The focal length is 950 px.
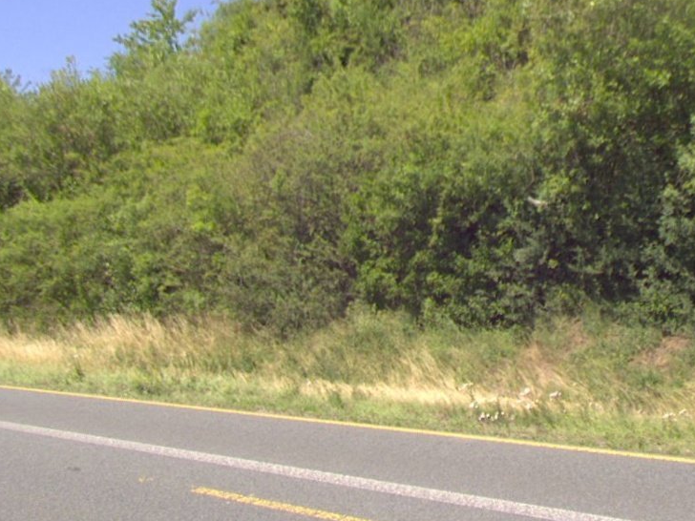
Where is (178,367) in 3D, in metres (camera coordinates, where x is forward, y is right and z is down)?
(18.02, -3.19, 1.98)

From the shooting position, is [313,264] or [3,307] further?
[3,307]

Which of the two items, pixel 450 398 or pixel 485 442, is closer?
pixel 485 442

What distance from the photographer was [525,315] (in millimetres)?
14540

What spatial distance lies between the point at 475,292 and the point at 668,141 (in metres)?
3.73

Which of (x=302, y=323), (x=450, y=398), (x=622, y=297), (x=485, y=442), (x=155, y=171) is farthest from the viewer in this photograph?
(x=155, y=171)

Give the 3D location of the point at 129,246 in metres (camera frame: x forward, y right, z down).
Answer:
(21.32, -4.83, -0.30)

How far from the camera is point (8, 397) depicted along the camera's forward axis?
16655 mm

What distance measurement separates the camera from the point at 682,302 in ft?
42.3

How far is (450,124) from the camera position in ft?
49.4

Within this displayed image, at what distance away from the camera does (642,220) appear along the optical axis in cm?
1306

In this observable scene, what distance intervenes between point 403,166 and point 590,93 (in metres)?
4.37

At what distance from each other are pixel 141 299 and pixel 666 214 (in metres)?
12.6

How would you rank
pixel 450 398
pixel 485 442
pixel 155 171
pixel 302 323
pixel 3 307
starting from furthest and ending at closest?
pixel 3 307, pixel 155 171, pixel 302 323, pixel 450 398, pixel 485 442

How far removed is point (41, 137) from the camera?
26.9m

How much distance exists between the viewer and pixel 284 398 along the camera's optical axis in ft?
46.2

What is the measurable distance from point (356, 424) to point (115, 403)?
503 cm

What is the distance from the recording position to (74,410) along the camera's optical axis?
46.4ft

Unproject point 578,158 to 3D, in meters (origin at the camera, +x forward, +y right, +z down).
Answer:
(13.63, 3.32, -1.42)

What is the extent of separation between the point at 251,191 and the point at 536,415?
10.4 metres

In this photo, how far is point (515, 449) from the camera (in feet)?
30.8

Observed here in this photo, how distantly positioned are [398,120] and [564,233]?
4154 millimetres
